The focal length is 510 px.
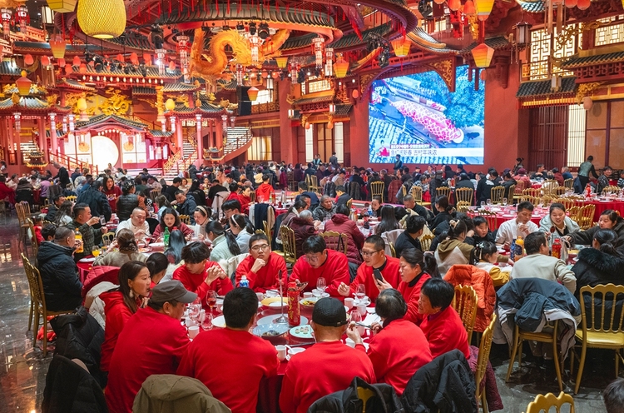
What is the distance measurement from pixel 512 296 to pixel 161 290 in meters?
2.71

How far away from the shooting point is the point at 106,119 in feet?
77.0

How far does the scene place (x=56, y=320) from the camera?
271cm

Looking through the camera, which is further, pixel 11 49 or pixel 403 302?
pixel 11 49

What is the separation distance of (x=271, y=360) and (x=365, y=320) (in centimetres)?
99

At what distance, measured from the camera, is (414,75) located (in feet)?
55.2

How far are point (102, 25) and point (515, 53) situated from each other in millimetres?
12104

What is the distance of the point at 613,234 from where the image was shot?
445 cm

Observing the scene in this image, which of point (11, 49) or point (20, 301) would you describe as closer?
point (20, 301)

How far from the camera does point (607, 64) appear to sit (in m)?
11.5

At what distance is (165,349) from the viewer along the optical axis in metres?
2.59

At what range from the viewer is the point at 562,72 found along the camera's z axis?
42.2 ft

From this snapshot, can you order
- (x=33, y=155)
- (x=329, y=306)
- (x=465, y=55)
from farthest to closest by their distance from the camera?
(x=33, y=155) > (x=465, y=55) > (x=329, y=306)

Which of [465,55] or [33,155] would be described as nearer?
[465,55]

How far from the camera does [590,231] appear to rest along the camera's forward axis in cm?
552

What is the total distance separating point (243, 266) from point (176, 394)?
7.74 ft

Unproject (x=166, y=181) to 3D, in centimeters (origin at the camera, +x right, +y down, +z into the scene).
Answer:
(-593, -104, 2081)

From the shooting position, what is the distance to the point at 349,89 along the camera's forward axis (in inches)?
761

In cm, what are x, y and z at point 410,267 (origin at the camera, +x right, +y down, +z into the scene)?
(67, 42, 348)

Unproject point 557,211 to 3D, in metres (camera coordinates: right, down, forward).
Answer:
(2.76, 0.06, 5.72)

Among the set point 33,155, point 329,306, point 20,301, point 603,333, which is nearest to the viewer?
point 329,306

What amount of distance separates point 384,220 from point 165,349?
3.88 meters

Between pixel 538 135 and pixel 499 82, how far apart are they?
72.1 inches
